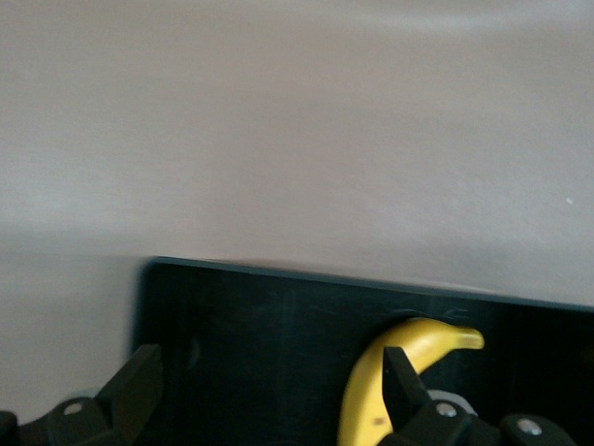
### Let me know the depth of the spot at (79,215). Tell me briefly.
Roughly 31.0 cm.

### What depth does the camera see the spot at (349,380) at? Tell me briefly.
Estimated at 32.4 cm.

### Quick one: depth of the spot at (571,419)? Tell me briefly.
29.5 cm or so.

### What's the camera's distance to the spot at (230,436)? Tell me briefly.
It's about 31.5 cm away.

### Estimate the distance that separates the spot at (533,26) and the spot at (571,419). Tell me briefly.
Just about 33.6 cm.

